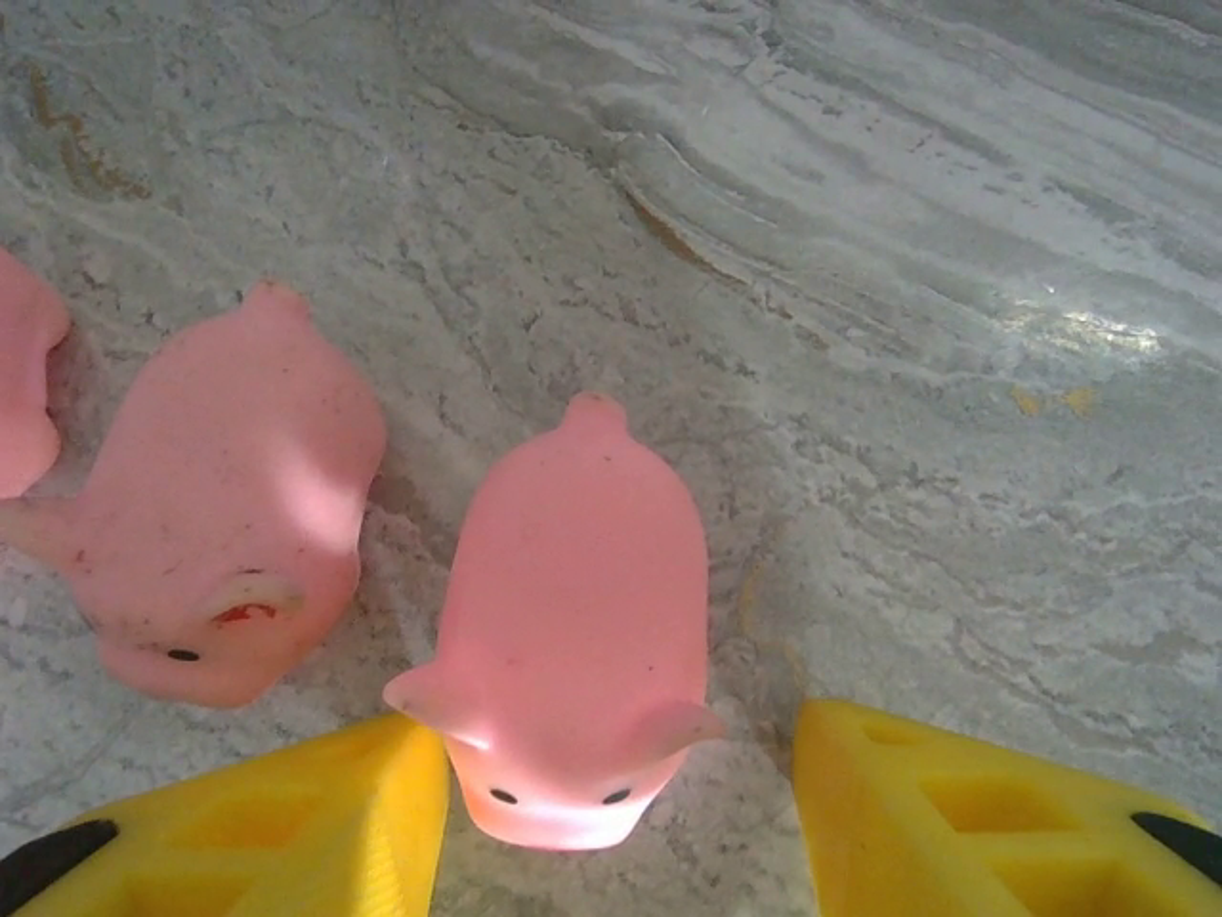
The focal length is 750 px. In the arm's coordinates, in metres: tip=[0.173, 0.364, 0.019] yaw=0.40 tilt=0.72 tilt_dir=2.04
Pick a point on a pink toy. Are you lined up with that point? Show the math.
Pink toy: at (573, 631)
Going straight down, the gripper lands at: (622, 741)
Error right in the picture ≈ -0.003 m
Error up in the picture ≈ 0.013 m
Picture right, in the arm's axes = (cos(yaw), sin(yaw)) = (cos(0.40), sin(0.40)) = (0.921, 0.389)
Picture up, in the arm's axes = (-sin(yaw), cos(yaw)) = (-0.389, 0.921)
Move = error right * picture right + error up * picture up = -0.003 * (0.921, 0.389) + 0.013 * (-0.389, 0.921) = (-0.008, 0.011) m
Goal = tip + move = (0.173, 0.364) + (-0.008, 0.011) = (0.165, 0.375) m
Distance to move = sqrt((-0.008)^2 + 0.011^2) = 0.014 m
Lined up (within 0.02 m)? 0.014 < 0.02, so yes
